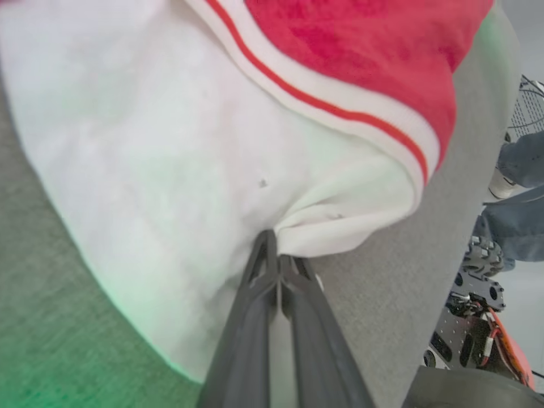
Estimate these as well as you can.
In the real scene, pixel x=420, y=281 and pixel x=135, y=142 are separated by 18.4 cm, point to point.
Pixel x=484, y=305 is more remote from the camera than pixel x=420, y=281 by 27.7 cm.
The camera sees pixel x=135, y=142 at a depth of 10.1 cm.
